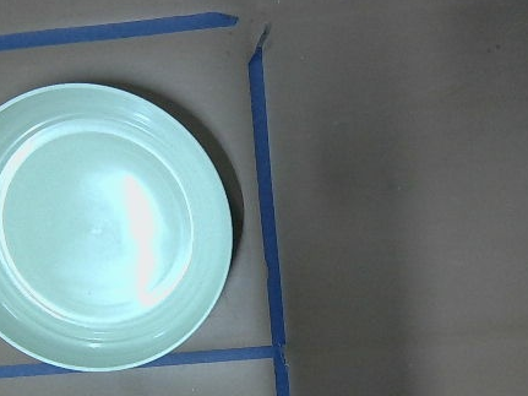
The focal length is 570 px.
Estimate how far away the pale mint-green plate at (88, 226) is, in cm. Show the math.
Physical size ≈ 20.0 cm
Edge pixels: (87, 85), (87, 369)
Size in the image = 369 − 85 = 284 px
Distance = focal length × physical size ÷ size in the image = 570 × 20.0 ÷ 284 = 40.1 cm
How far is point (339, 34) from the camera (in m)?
0.379
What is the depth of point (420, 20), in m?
0.376
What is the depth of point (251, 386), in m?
0.444
